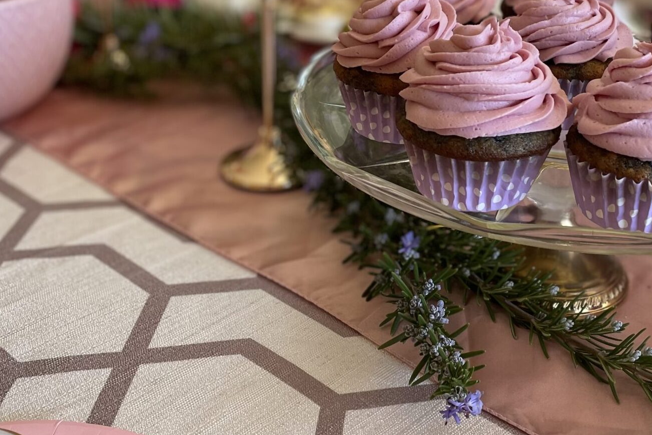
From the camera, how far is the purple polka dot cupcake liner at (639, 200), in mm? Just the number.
534
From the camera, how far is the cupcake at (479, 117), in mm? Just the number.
521
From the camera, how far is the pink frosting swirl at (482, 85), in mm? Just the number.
520
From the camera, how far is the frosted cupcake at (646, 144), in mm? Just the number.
514
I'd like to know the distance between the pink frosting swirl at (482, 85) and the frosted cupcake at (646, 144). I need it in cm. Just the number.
7.4
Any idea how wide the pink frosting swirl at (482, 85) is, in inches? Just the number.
2.8
